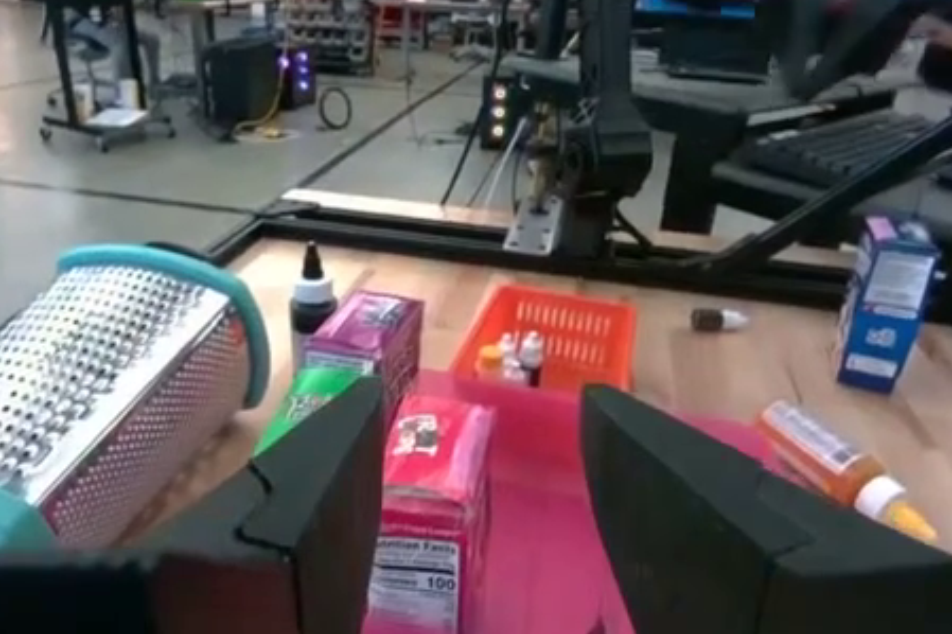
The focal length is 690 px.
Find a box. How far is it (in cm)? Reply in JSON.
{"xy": [897, 253], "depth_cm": 50.3}
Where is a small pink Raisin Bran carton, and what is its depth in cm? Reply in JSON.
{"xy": [365, 342], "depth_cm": 34.0}
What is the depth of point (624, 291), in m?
0.700
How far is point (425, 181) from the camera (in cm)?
377.6
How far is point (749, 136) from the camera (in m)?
0.915
